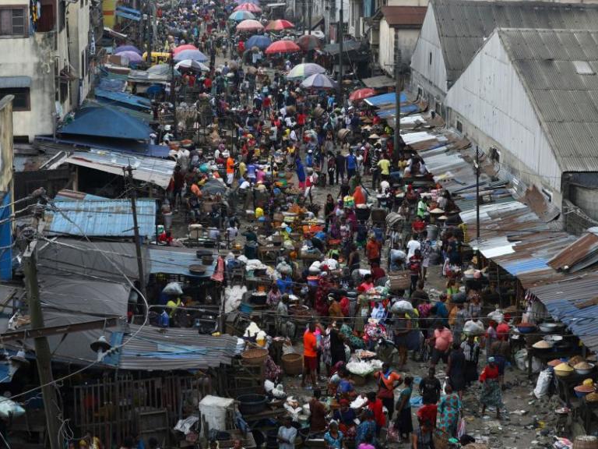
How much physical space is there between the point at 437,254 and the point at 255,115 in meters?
20.9

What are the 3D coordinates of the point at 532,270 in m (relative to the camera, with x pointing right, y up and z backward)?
(4.51, -0.90, -24.13)

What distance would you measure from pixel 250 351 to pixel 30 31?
594 inches

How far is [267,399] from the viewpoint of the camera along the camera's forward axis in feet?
67.0

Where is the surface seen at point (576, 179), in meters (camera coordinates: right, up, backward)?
(6.21, 1.00, -27.94)

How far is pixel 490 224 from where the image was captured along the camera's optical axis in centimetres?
2853

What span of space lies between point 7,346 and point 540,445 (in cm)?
856

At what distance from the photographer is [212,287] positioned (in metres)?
25.9

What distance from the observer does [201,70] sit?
5549 centimetres

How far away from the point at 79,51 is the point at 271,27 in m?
33.5

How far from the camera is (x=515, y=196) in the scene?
101 ft

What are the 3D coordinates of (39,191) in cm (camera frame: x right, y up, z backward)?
(-326, 42, -1554)

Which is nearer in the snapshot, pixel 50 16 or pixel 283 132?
pixel 50 16

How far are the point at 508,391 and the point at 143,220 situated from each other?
9.18 m

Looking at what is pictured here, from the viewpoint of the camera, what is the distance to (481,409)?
853 inches

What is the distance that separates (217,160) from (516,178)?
11.9 m

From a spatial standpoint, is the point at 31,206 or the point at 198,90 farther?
the point at 198,90

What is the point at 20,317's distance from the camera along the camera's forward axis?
67.2 ft

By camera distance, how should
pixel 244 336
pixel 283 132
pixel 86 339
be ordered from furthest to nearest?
pixel 283 132
pixel 244 336
pixel 86 339

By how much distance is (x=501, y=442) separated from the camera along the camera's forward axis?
2021 cm

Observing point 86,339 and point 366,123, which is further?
point 366,123

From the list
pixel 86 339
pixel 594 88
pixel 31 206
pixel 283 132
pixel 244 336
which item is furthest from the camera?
pixel 283 132

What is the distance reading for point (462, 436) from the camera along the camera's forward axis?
19.4m
